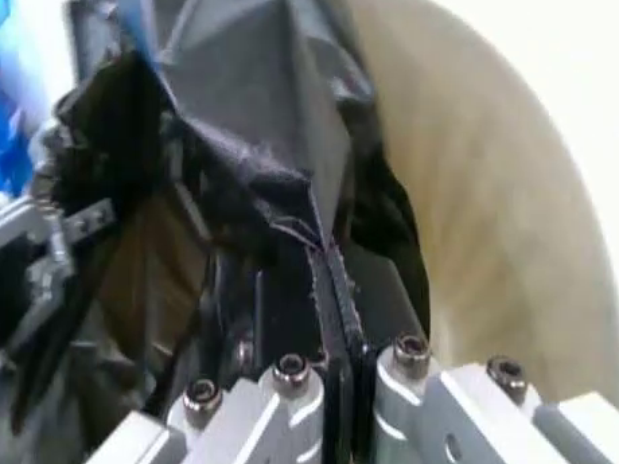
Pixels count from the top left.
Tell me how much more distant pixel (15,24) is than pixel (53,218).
37.4cm.
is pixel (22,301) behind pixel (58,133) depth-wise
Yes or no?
No.
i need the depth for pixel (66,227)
19.5cm.
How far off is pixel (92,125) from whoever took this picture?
21.2cm.
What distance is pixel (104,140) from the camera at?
21.7cm.
